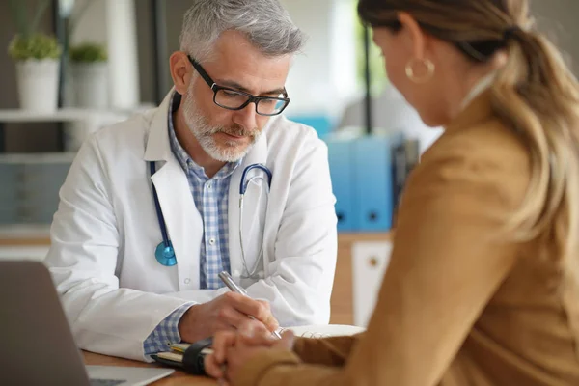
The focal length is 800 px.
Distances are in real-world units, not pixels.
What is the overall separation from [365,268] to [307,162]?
53.6 inches

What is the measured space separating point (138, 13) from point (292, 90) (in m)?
2.43

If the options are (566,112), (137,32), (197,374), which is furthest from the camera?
(137,32)

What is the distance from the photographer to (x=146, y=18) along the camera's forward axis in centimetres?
413

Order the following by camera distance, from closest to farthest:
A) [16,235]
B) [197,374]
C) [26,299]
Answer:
[26,299]
[197,374]
[16,235]

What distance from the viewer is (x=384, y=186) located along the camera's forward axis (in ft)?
10.6

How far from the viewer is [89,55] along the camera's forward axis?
351 centimetres

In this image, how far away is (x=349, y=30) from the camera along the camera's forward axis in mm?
6594

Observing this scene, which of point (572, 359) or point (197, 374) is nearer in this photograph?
point (572, 359)

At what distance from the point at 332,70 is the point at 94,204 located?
15.9 ft

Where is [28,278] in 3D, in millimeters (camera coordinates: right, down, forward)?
(-343, 112, 1045)

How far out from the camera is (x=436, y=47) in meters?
0.95

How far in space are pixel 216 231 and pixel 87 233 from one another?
11.5 inches

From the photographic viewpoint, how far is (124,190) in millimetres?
1841

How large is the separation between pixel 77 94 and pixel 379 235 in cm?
150

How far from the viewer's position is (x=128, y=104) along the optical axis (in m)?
4.11

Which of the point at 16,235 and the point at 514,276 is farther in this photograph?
the point at 16,235

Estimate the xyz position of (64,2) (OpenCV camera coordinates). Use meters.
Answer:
(-1.07, -0.91, 3.79)

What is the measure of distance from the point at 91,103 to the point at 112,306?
2141 millimetres

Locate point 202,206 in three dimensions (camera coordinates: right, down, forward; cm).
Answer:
(-20, 3, 186)

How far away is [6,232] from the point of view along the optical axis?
11.0ft

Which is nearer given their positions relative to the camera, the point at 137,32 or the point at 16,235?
the point at 16,235

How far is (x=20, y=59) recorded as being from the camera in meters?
3.36
